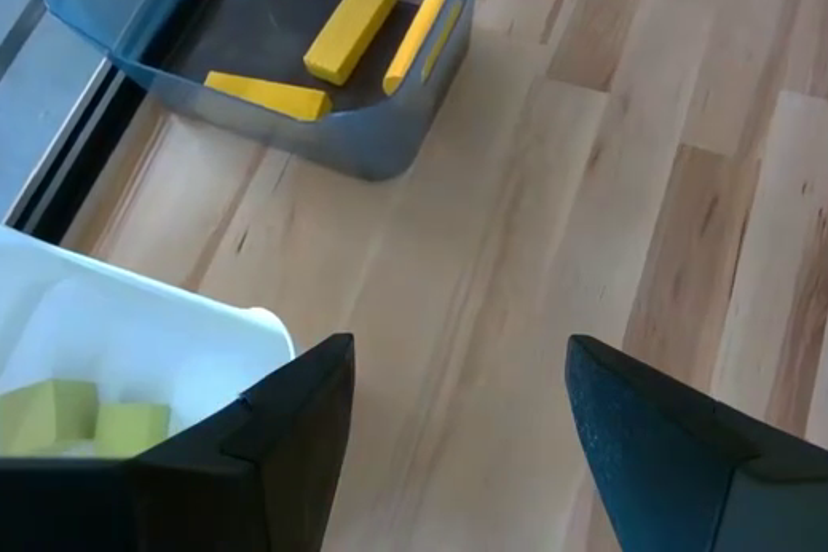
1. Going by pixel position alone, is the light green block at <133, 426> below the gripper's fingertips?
Yes.
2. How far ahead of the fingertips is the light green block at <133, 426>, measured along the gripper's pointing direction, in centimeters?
Estimated 11 cm.
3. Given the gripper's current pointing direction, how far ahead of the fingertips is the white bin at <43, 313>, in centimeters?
16 cm ahead.
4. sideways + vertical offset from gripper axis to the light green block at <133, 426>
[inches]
Go 6 in left and 4 in down.
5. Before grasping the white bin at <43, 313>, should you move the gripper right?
No
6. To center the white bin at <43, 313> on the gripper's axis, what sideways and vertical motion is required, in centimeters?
It's 22 cm left and 6 cm down in the gripper's frame.
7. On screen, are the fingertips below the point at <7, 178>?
Yes.
